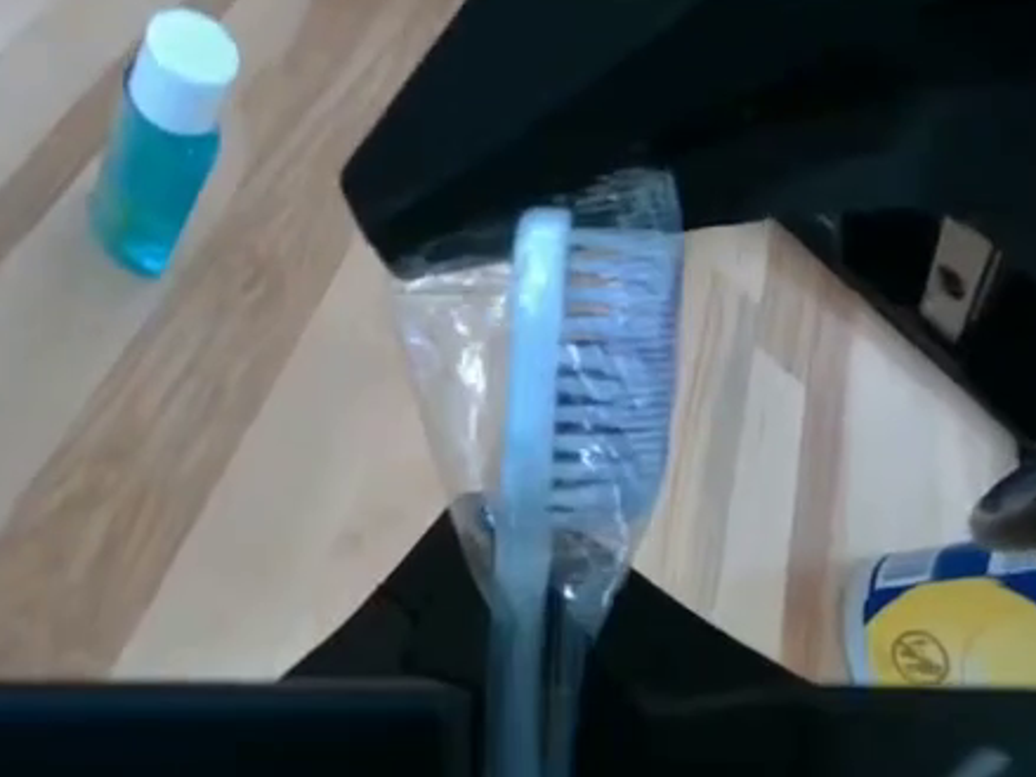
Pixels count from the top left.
**Question:** Which half, bottom or top, does the small blue bottle at (166, 135) occupy after the frame is given a three-quarter turn clockwise?
**Answer:** bottom

**Question:** Trimming one side off the image so that the small blue bottle at (166, 135) is cut out, which side goes, the left or right?
**Answer:** left

**Question:** A crop window starts centred on the image; to bring it closer to the white cap at (185, 64), should it slide right or left?
**Answer:** left

**Question:** Measuring sideways from the white cap at (185, 64), which edge of the frame, left or right, could a ruler reach in the shortest distance?
**Answer:** left

